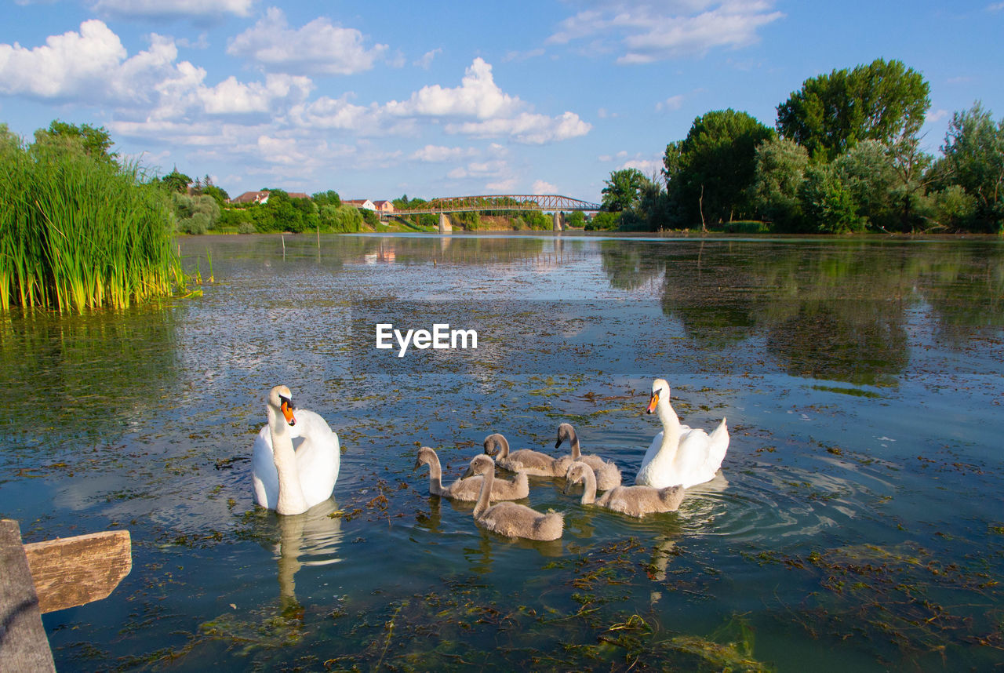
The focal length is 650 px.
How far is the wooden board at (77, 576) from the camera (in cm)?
225.2
